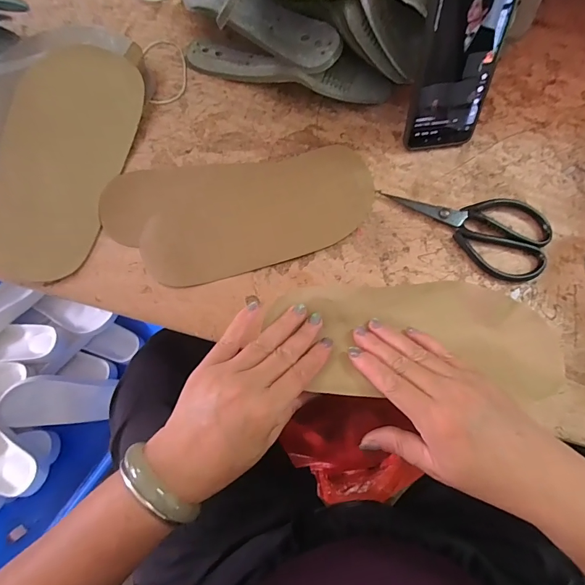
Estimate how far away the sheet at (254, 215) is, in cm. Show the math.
Edge pixels: (101, 225), (375, 190)
True span ~ 28.3 cm
Apparent span = sqrt((375 - 101)**2 + (225 - 190)**2) = 276 px
Focal length ~ 370 px
Depth = focal length * true span / apparent span = 370 * 28.3 / 276 = 37.9 cm
